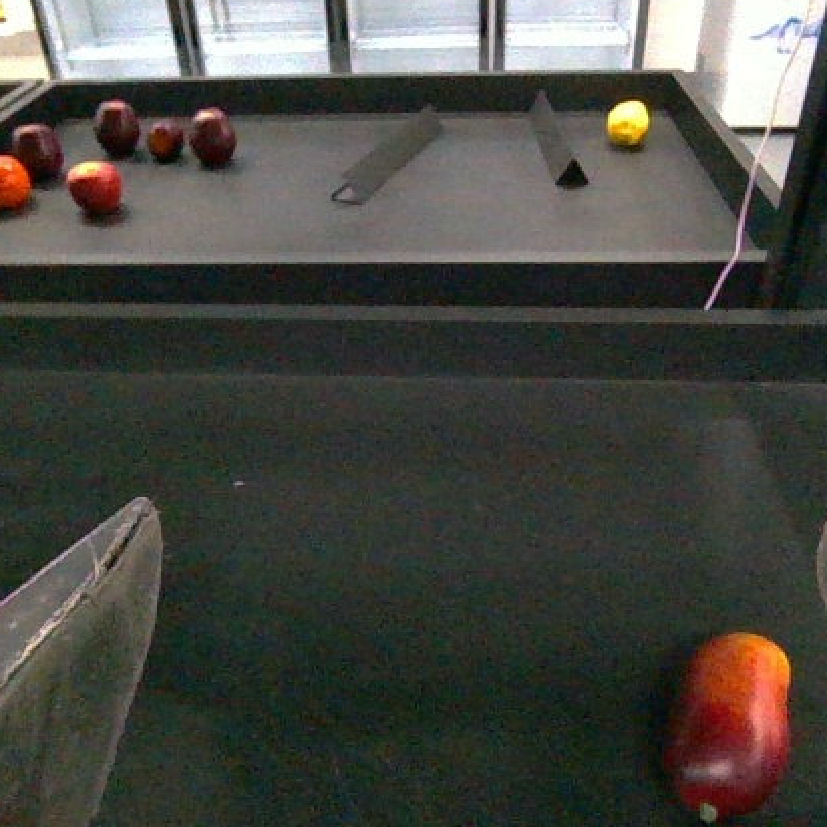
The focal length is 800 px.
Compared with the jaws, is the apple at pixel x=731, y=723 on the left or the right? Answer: right
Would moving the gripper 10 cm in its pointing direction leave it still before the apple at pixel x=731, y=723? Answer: yes
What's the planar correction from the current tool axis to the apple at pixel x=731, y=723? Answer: right 16.5 cm; down 33.4 cm
